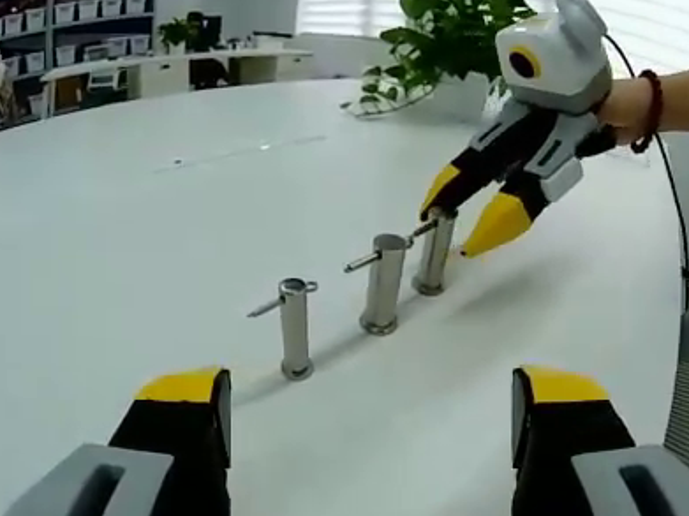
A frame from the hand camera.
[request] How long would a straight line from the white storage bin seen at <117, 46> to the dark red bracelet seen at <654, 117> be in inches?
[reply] 212.0 in.
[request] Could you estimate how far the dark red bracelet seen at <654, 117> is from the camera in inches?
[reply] 8.5 in.
